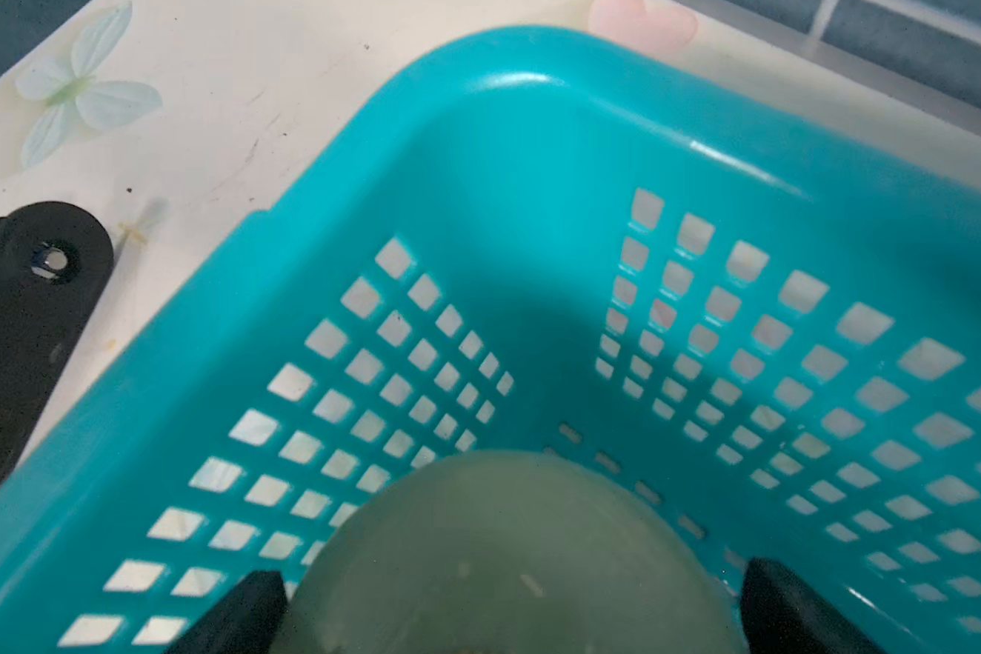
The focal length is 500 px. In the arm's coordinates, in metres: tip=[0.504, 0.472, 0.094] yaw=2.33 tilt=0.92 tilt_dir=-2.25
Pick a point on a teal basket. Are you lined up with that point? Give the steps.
Teal basket: at (553, 64)
Spot straight below the gripper: (550, 571)
Error right in the image ≈ 0.012 m
Error up in the image ≈ 0.087 m
Image right, in the arm's axes = (cos(yaw), sin(yaw)) = (cos(2.33), sin(2.33)) = (-0.688, 0.725)
Image up, in the arm's axes = (-sin(yaw), cos(yaw)) = (-0.725, -0.688)
Move = error right · image right + error up · image up = 0.012 · (-0.688, 0.725) + 0.087 · (-0.725, -0.688) = (-0.071, -0.051) m
Goal = tip + move = (0.504, 0.472) + (-0.071, -0.051) = (0.433, 0.421) m
Length of the move = √((-0.071)² + (-0.051)²) = 0.087 m
Lined up (within 0.02 m)? 0.087 ≥ 0.02, so no
